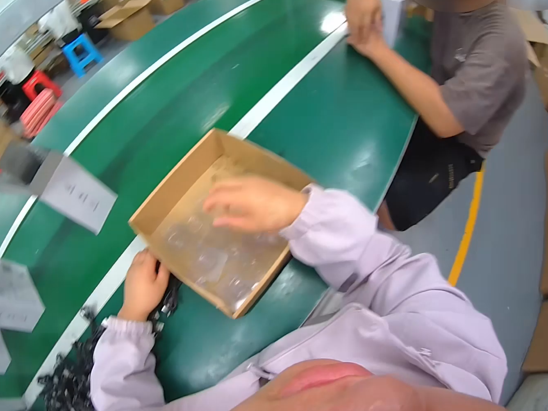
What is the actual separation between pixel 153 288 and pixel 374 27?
0.772 meters

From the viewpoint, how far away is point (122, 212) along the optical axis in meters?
0.502

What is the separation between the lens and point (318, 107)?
536 millimetres

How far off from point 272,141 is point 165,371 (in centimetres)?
48.7

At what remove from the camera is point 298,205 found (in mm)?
314

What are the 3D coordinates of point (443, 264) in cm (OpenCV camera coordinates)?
(95.5, 33.0, 114.2)

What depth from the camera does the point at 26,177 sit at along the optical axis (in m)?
0.309

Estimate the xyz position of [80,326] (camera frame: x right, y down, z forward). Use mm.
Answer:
(-389, 263, 361)

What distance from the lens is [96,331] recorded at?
0.353 m

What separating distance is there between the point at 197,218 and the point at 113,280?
0.702 ft

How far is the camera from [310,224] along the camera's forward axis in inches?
12.04

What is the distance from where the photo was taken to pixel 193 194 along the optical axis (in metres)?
0.452

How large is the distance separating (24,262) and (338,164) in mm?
844

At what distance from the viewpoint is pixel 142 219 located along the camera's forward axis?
380 mm

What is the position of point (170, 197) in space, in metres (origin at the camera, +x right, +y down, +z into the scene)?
(-0.183, -0.014, 0.423)

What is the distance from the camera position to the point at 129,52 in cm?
83.3

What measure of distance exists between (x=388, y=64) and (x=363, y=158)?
0.920 feet
